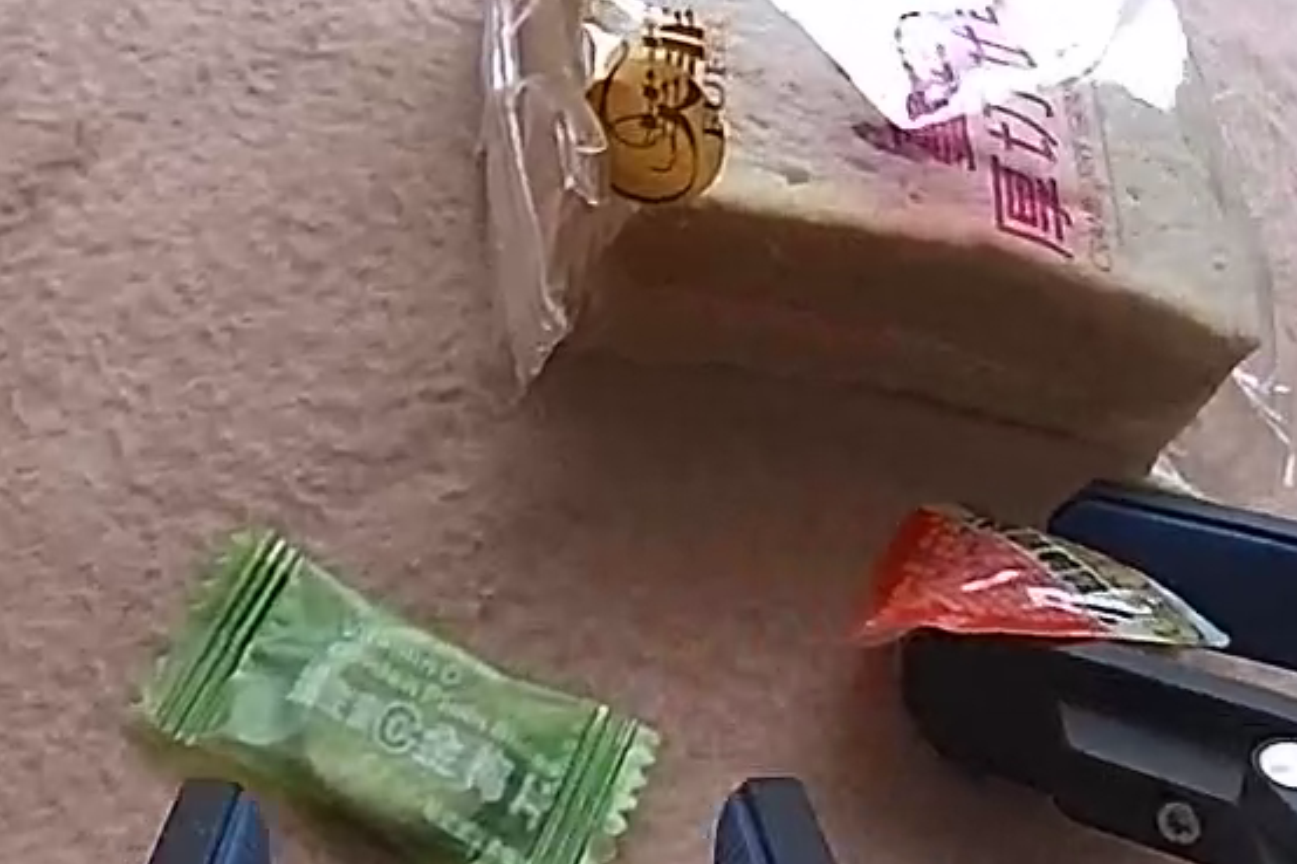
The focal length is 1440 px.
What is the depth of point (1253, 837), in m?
0.119
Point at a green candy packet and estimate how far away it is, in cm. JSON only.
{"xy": [307, 691], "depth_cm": 13.8}
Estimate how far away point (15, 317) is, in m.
0.155
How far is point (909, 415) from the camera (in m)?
0.189
